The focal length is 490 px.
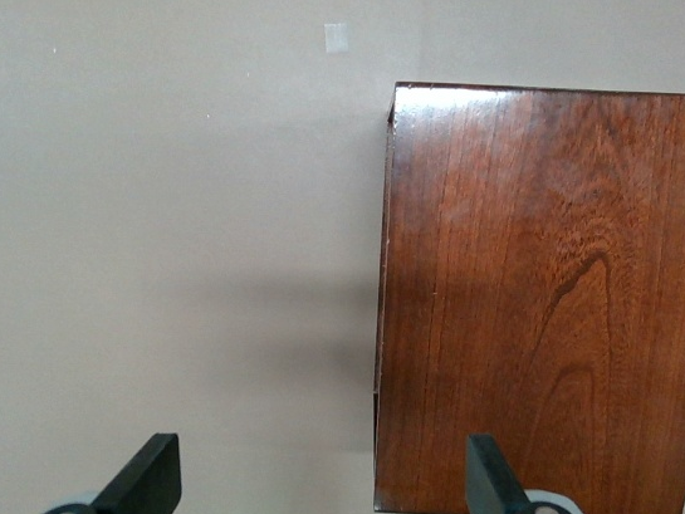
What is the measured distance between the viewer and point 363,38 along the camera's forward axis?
20.90 inches

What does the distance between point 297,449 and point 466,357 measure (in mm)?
339

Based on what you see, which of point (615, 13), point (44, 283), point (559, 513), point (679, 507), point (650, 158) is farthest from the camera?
point (44, 283)

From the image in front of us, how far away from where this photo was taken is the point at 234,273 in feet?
1.92

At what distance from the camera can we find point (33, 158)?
1.877 ft

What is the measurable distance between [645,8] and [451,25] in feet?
0.68

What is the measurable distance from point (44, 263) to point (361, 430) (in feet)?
1.44

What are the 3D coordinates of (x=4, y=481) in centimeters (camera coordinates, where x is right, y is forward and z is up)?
(-45.1, 65.1, -30.1)

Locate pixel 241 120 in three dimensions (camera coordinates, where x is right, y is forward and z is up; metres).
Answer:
(-0.113, 0.553, 0.154)

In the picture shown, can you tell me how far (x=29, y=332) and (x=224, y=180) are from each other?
1.039 feet

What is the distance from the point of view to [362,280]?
22.78 inches

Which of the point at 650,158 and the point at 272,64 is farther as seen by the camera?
the point at 272,64

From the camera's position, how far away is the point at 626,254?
1.156 feet

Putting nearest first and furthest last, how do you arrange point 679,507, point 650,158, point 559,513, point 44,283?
1. point 559,513
2. point 650,158
3. point 679,507
4. point 44,283

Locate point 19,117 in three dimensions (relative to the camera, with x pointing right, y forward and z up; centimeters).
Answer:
(-37.0, 56.4, 16.0)

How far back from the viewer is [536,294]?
36.1cm

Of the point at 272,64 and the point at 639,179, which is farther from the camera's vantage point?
the point at 272,64

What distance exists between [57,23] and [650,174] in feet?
1.98

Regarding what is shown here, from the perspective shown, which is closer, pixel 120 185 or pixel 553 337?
pixel 553 337

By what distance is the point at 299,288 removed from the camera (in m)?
0.58

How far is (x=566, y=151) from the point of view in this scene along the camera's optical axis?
34.2 cm

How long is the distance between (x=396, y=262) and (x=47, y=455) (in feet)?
1.88

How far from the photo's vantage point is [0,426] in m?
0.64
